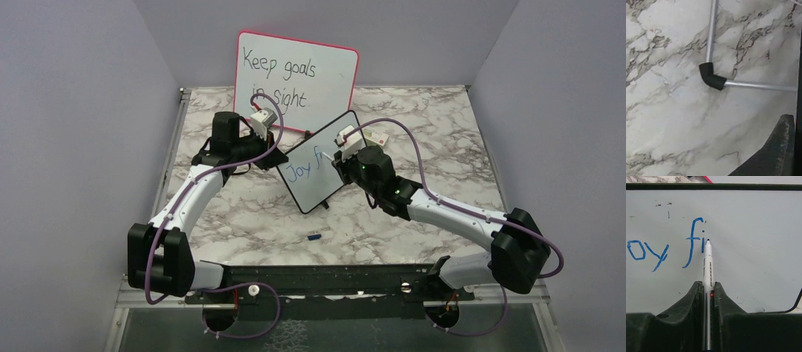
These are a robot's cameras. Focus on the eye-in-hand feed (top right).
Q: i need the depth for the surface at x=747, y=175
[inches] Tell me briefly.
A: Seen from the camera, the surface at x=747, y=175 lies at a depth of 3.5in.
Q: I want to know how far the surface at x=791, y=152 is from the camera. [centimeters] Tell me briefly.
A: The z-distance from the camera to the surface at x=791, y=152 is 10.4cm.
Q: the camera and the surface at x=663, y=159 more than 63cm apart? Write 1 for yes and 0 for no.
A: 0
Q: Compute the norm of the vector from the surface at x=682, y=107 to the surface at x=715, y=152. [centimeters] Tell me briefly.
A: The straight-line distance between the surface at x=682, y=107 and the surface at x=715, y=152 is 4.2cm.
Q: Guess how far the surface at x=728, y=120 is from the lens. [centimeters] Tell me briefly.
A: From the viewpoint of this photo, the surface at x=728, y=120 is 31.8cm away.
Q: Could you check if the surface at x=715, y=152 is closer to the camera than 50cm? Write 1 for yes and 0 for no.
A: 1
